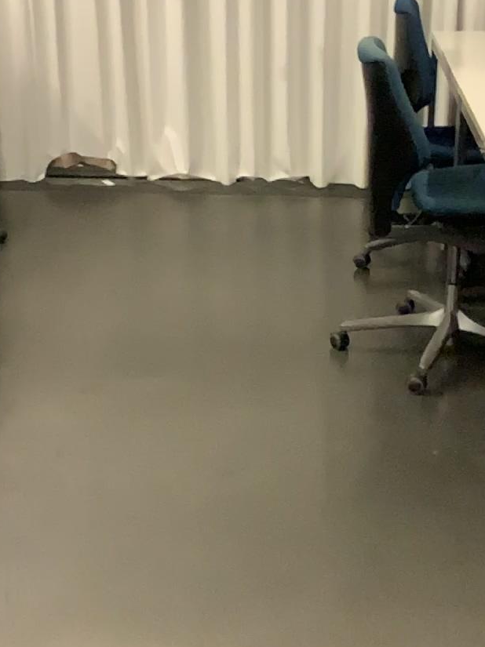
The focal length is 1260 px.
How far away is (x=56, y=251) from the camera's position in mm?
4761

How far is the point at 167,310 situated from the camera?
13.7 feet

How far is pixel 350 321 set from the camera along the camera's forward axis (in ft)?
13.3

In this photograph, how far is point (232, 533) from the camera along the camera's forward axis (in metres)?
2.87

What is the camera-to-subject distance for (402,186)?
361 cm

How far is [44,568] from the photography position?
273 cm

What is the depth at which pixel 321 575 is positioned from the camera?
2705 mm

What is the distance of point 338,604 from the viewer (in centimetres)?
260

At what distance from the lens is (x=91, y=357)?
3820 millimetres
